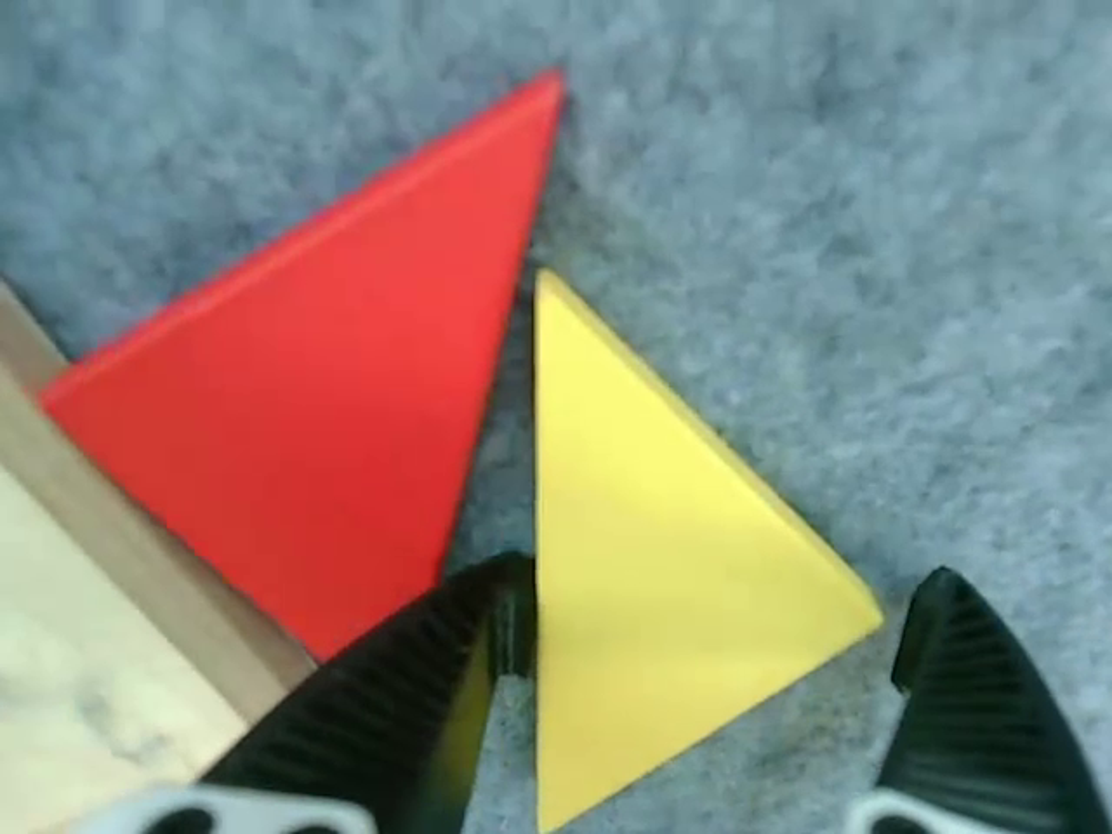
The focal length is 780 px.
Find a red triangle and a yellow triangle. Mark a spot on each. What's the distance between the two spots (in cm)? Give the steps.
Red triangle: pixel (291, 416), depth: about 9.5 cm
Yellow triangle: pixel (692, 598), depth: about 10.8 cm
Offset in the image plane: about 5.6 cm
Depth offset = 10.8 - 9.5 = 1.3 cm
Distance = sqrt(offset in the image plane^2 + depth offset^2) = sqrt(5.6^2 + 1.3^2) = 5.7 cm
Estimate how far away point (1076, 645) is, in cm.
12.4
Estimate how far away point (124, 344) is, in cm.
9.2
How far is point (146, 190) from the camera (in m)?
0.088
